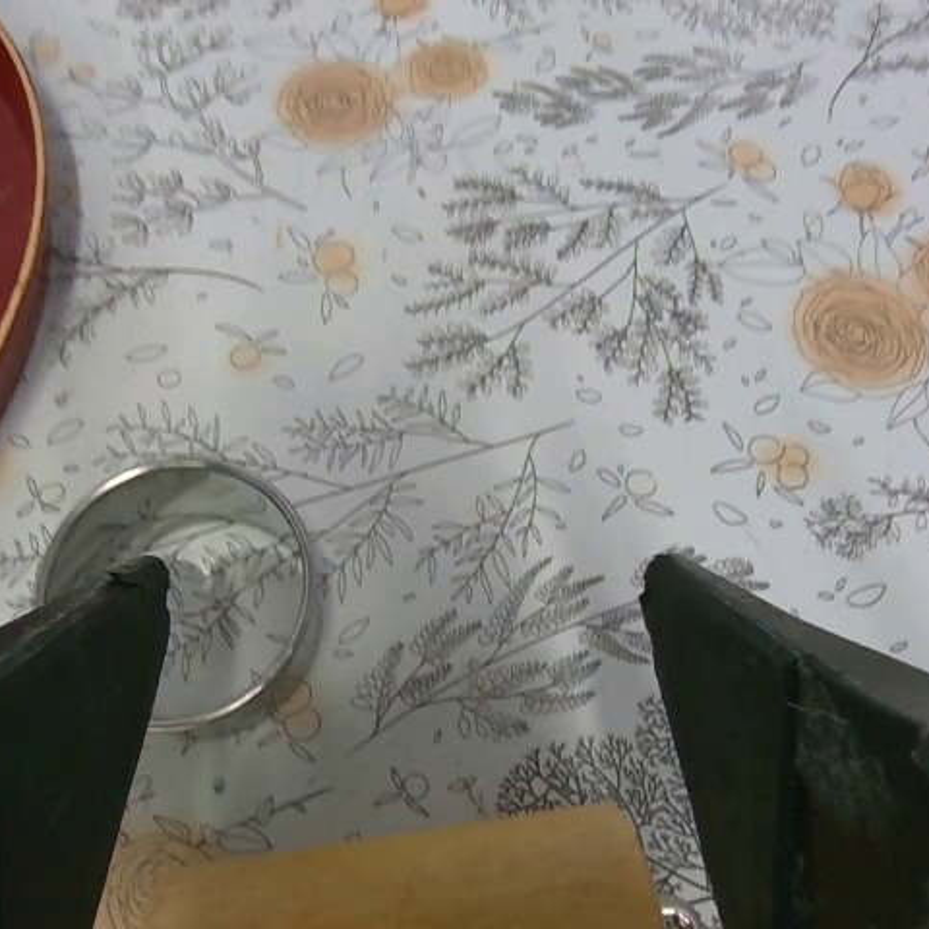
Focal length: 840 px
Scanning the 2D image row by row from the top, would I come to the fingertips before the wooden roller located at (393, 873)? Yes.
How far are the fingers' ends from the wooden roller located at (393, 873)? 0.056 meters.
